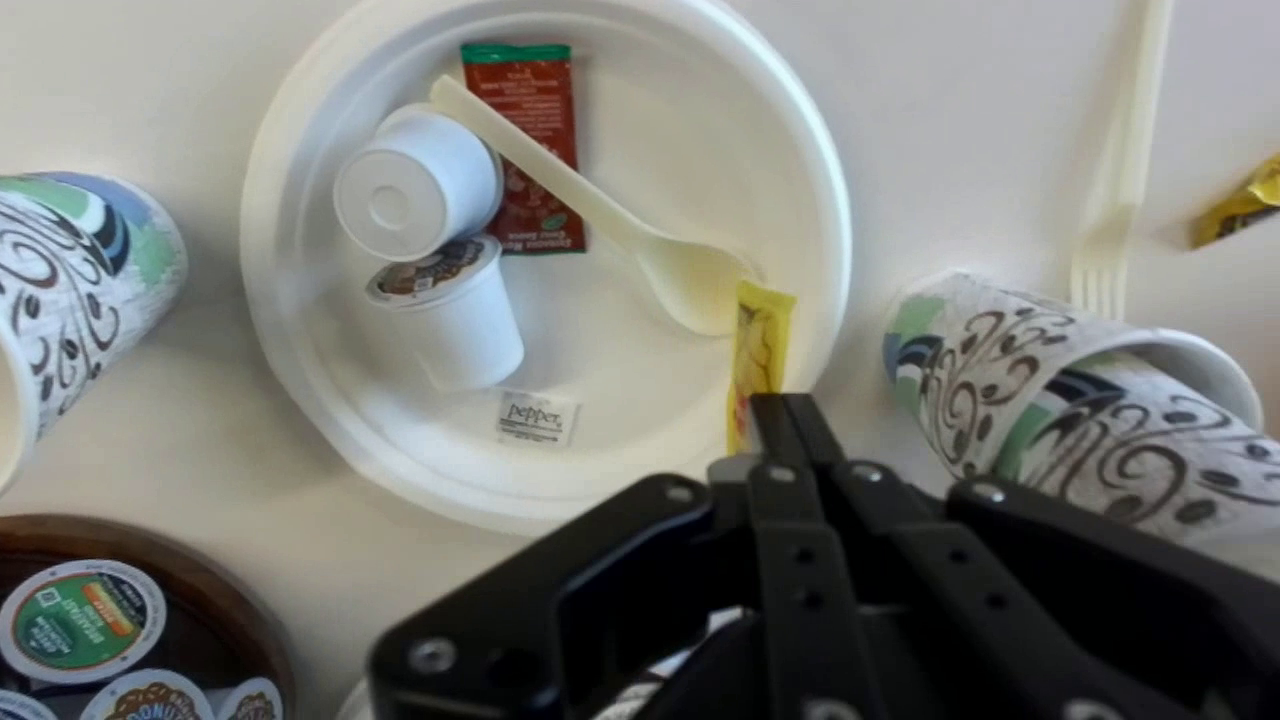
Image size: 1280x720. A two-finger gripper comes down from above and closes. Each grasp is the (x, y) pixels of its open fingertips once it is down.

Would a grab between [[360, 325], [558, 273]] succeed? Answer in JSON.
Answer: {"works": true}

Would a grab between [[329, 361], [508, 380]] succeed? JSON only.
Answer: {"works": false, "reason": "slips"}

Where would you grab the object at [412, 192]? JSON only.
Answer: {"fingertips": [[340, 267], [531, 242]]}

